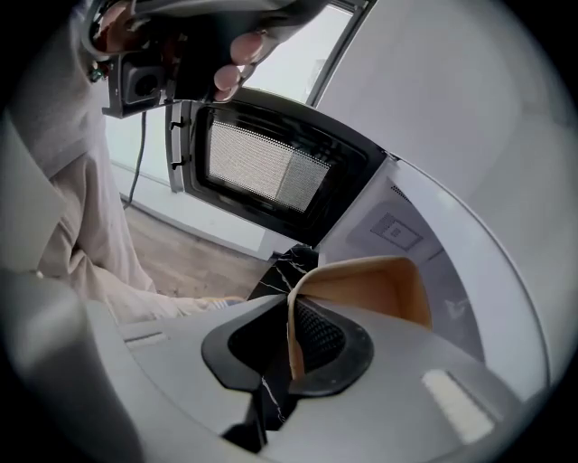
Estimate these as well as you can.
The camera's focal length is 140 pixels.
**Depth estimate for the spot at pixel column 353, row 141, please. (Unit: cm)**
About 15.7 cm.

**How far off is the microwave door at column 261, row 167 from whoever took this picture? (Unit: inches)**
I'd estimate 8.9 in.

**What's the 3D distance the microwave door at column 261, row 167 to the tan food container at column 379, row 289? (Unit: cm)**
They're about 25.1 cm apart.

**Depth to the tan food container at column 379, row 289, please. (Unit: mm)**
130 mm, roughly.

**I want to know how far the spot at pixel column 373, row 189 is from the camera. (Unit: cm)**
Depth: 18.9 cm.

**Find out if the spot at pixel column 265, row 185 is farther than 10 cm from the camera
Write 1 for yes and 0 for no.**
1

